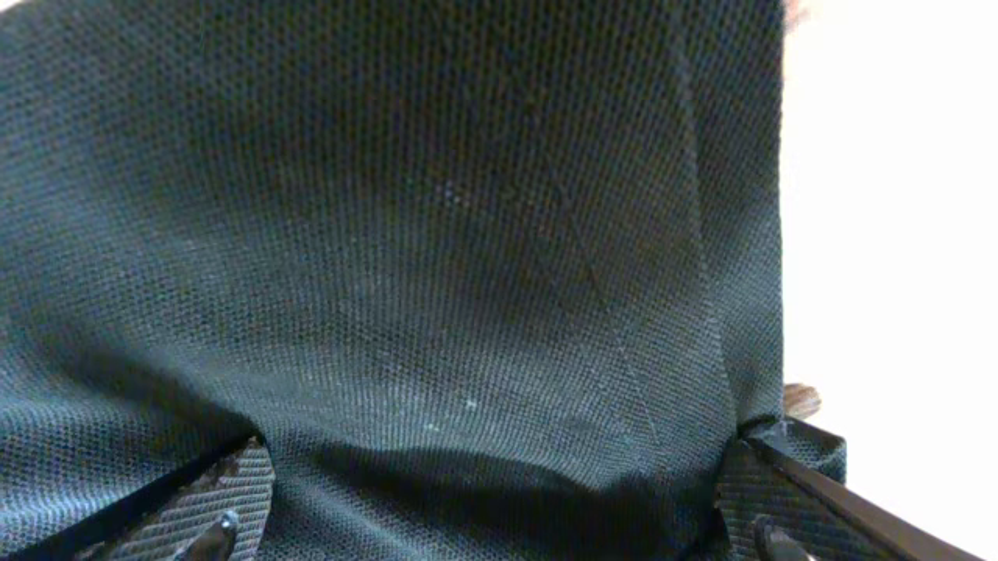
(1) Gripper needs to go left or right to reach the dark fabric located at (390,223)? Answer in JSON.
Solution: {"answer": "left"}
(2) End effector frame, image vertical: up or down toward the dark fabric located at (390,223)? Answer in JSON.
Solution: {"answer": "up"}
